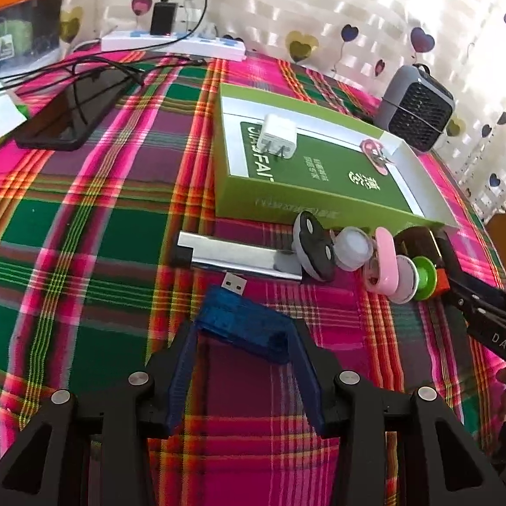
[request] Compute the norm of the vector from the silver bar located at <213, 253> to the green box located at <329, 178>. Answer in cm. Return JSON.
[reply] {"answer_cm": 14.3}
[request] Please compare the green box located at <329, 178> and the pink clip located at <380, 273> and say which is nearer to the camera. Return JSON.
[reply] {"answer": "pink clip"}
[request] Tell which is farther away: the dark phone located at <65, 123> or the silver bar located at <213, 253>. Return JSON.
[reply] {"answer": "dark phone"}
